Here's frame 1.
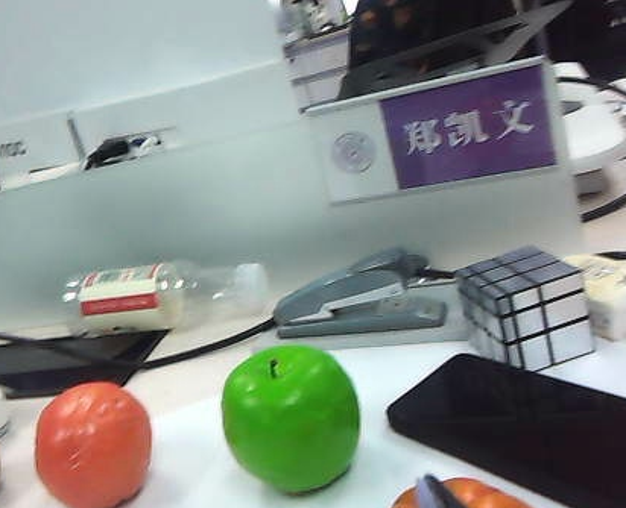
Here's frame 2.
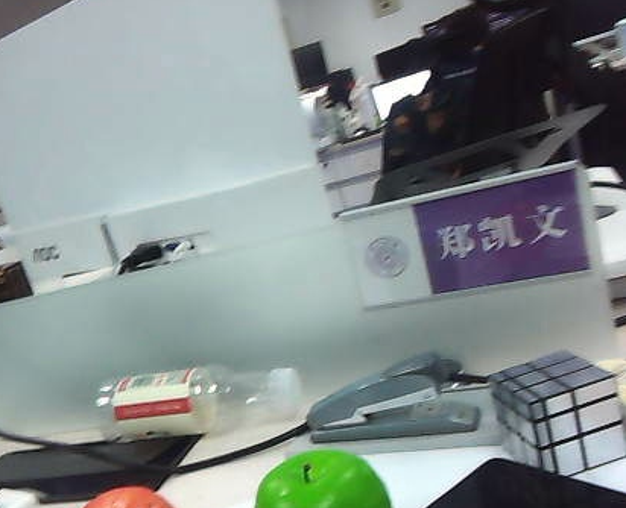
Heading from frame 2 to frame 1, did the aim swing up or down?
down
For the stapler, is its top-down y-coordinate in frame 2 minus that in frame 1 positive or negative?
positive
